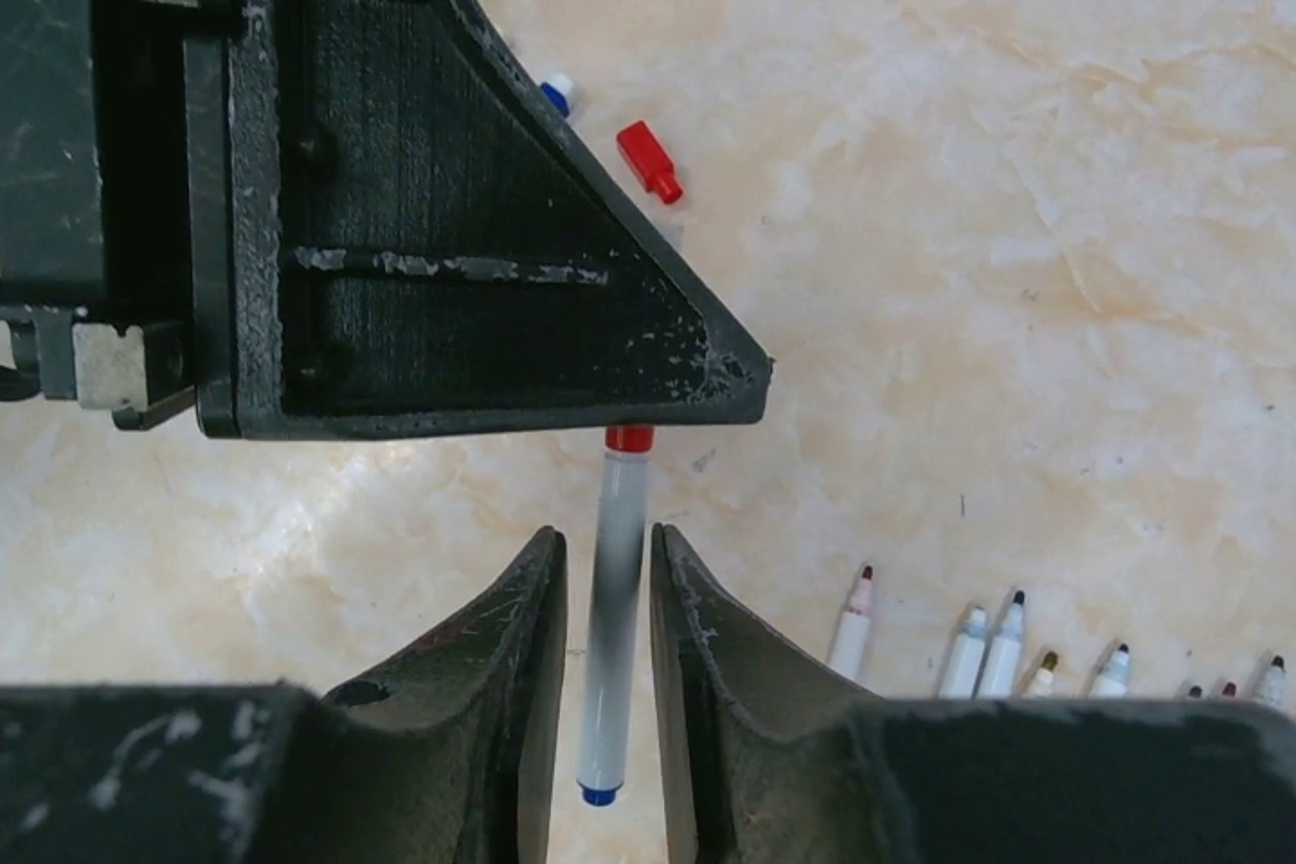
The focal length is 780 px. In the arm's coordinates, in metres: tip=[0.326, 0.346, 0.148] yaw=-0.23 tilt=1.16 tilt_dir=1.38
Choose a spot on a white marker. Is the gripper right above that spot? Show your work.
White marker: at (621, 499)
Where the gripper would land: (609, 544)
Error right in the image ≈ 0.003 m
Error up in the image ≈ 0.007 m
Image right, in the arm's axes = (cos(yaw), sin(yaw)) = (cos(-0.23), sin(-0.23)) = (0.974, -0.228)
Image up, in the arm's axes = (-sin(yaw), cos(yaw)) = (0.228, 0.974)
Move = error right × image right + error up × image up = 0.003 × (0.974, -0.228) + 0.007 × (0.228, 0.974) = (0.005, 0.006) m
New position = tip + move = (0.326, 0.346) + (0.005, 0.006) = (0.331, 0.352) m
Length of the move = √(0.005² + 0.006²) = 0.008 m
Lined up (within 0.02 m)? 0.008 < 0.02, so yes
